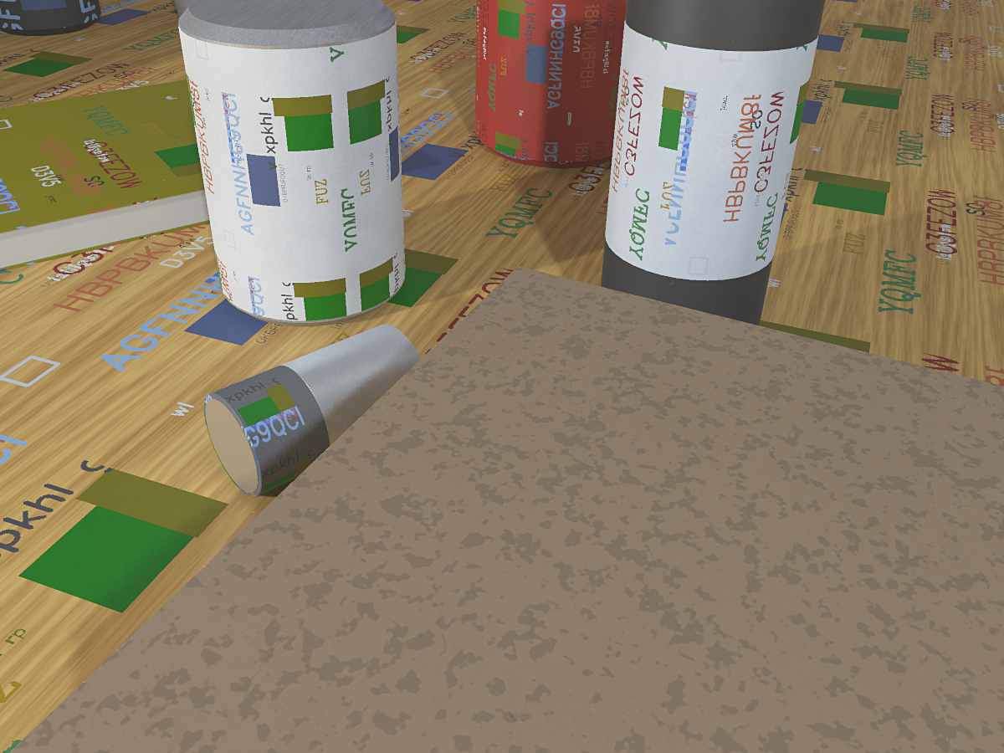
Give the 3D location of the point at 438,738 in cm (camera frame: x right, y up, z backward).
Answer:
(-1.0, -5.5, -14.4)

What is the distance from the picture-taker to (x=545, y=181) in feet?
1.60

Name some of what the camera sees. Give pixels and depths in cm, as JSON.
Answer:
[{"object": "can", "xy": [299, 153], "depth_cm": 32.3}]

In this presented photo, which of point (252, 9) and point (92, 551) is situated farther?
point (252, 9)

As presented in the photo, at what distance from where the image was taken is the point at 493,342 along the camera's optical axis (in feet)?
0.78

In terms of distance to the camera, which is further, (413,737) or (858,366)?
(858,366)

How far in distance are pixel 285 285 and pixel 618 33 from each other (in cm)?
22.3

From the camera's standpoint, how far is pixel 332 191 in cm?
33.4

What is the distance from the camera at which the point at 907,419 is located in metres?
0.21

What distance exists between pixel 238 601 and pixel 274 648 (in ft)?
0.04

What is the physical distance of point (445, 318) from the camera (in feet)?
1.22

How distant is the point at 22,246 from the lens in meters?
0.40

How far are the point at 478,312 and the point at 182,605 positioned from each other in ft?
0.37

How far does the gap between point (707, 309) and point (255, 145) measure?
162 millimetres

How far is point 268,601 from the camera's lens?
0.17m

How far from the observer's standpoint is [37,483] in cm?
28.7

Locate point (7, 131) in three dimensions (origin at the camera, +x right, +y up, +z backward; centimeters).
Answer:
(-24.9, 12.3, -48.0)
